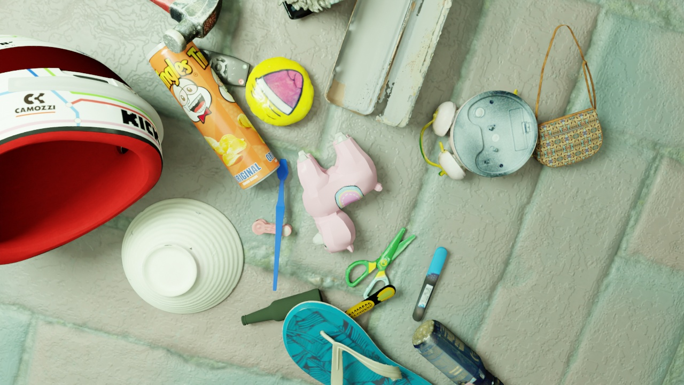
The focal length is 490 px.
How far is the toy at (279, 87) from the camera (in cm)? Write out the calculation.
Edges: (279, 56), (279, 126)
Real size across the line of sight ≈ 9.6 cm
Size in the image = 126 − 56 = 70 px
Depth = focal length × real size ÷ size in the image = 490 × 9.6 ÷ 70 = 67.2 cm
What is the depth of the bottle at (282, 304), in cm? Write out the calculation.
Edges: (241, 323), (322, 296)
Real size across the line of sight ≈ 12.6 cm
Size in the image = √((322 − 241)² + (323 − 296)²) = 85 px
Depth = focal length × real size ÷ size in the image = 490 × 12.6 ÷ 85 = 72.6 cm
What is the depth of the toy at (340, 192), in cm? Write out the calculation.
Edges: (340, 132), (339, 251)
Real size across the line of sight ≈ 16.8 cm
Size in the image = √((340 − 339)² + (251 − 132)²) = 119 px
Depth = focal length × real size ÷ size in the image = 490 × 16.8 ÷ 119 = 69.2 cm
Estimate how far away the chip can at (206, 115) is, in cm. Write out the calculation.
Edges: (161, 43), (262, 180)
Real size across the line of sight ≈ 22.8 cm
Size in the image = √((262 − 161)² + (180 − 43)²) = 170 px
Depth = focal length × real size ÷ size in the image = 490 × 22.8 ÷ 170 = 65.7 cm
